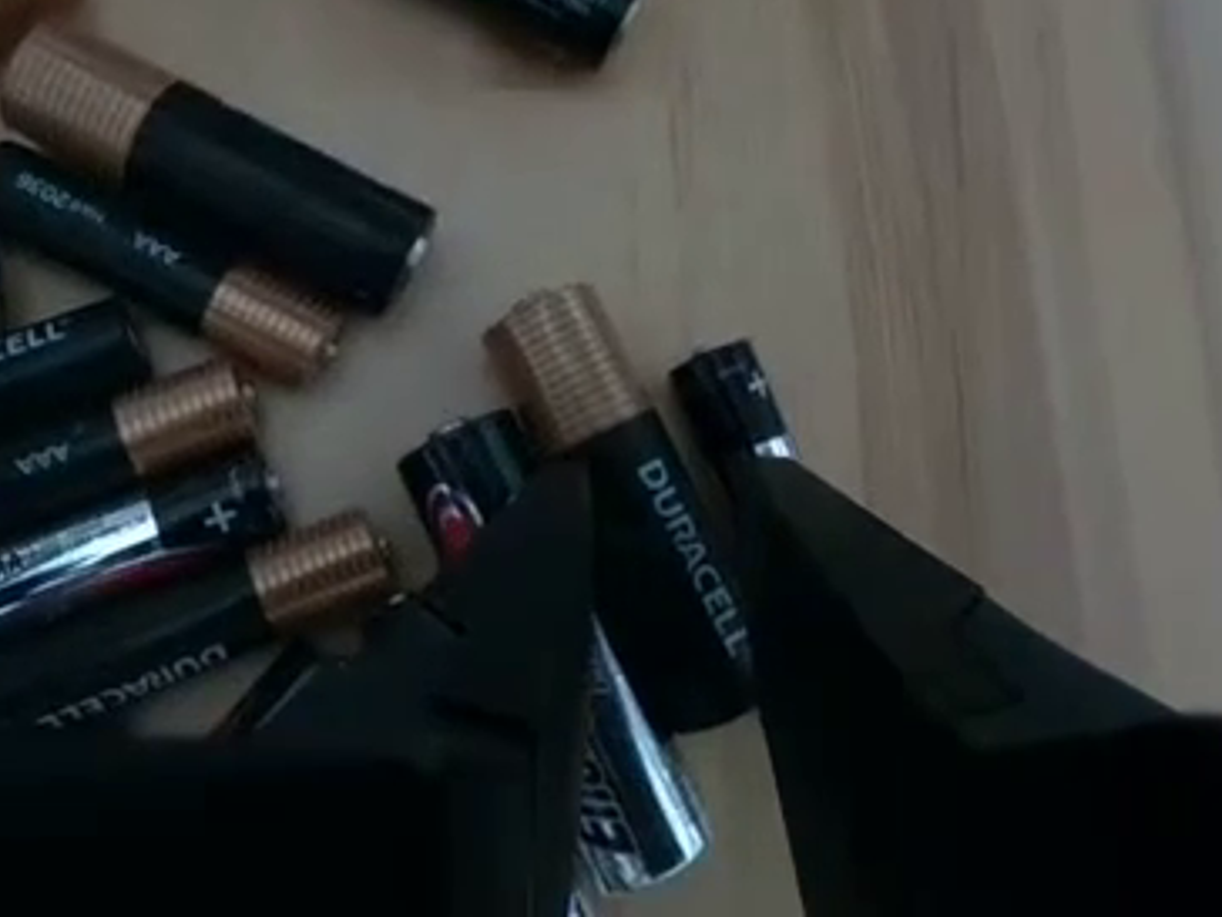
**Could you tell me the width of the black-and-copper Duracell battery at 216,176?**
14 millimetres

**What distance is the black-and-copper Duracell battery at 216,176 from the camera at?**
118 millimetres

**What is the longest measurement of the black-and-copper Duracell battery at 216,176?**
49 millimetres

